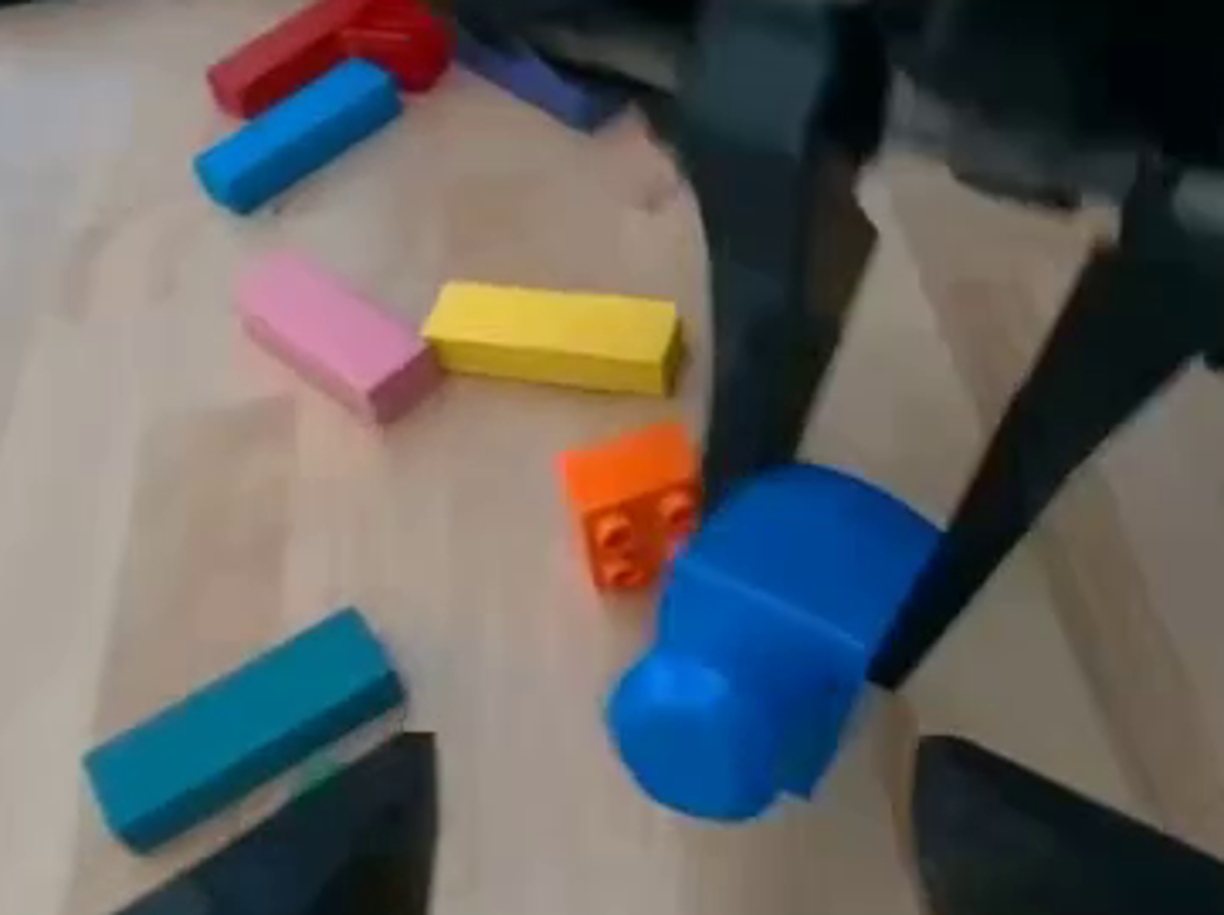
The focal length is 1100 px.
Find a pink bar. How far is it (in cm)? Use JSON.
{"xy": [313, 323], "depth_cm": 32.5}
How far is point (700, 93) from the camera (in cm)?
15.1
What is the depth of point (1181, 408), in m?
0.280
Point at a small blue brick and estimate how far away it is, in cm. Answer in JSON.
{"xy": [344, 106], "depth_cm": 38.6}
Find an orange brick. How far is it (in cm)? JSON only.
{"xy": [628, 479], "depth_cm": 25.5}
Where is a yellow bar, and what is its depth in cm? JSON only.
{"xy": [571, 340], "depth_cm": 30.6}
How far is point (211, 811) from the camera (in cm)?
25.4
